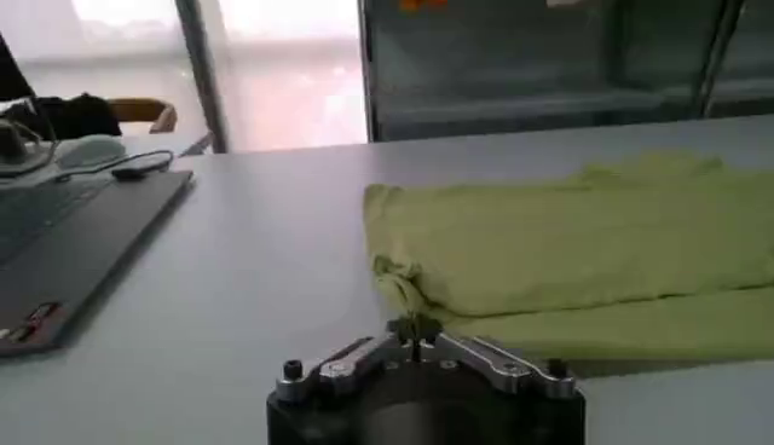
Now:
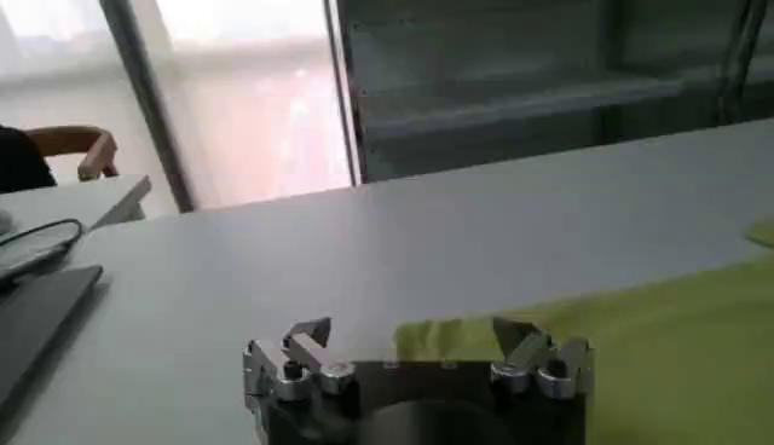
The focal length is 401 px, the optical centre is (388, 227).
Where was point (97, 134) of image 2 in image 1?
[161, 107]
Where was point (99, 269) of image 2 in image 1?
[191, 172]
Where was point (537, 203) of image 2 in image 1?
[476, 158]
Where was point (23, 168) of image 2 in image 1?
[104, 128]
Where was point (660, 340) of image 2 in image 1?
[502, 214]
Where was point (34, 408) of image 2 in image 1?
[168, 222]
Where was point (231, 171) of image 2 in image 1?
[267, 148]
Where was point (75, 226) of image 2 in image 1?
[168, 155]
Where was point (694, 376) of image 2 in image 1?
[508, 225]
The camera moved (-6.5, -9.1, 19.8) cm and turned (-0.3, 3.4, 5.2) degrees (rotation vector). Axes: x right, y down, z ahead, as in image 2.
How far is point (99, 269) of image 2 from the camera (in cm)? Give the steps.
In image 1: (191, 172)
Lens distortion: small
Corrected for the turn = (191, 172) rotated by (0.3, -3.4, -5.2) degrees = (156, 188)
Parallax in y = 188 − 269 = -81 px
Pixels from centre = 188 − 227 = -39 px
Depth = (focal length × move down − pixels from centre × move ahead) ÷ parallax = (401 × (-9.1) − (-39) × 19.8) ÷ (-81) = (-3649.1 − (-772.2)) ÷ (-81) = -2876.9 ÷ (-81) = 35.5 cm
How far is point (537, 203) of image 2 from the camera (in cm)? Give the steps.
In image 1: (476, 158)
Lens distortion: small
Corrected for the turn = (476, 158) rotated by (0.3, -3.4, -5.2) degrees = (445, 150)
Parallax in x = 445 − 537 = -92 px
Pixels from centre = 445 − 388 = 57 px
Depth = (focal length × move right − pixels from centre × move ahead) ÷ parallax = (401 × (-6.5) − 57 × 19.8) ÷ (-92) = (-2606.5 − 1128.6) ÷ (-92) = -3735.1 ÷ (-92) = 40.6 cm
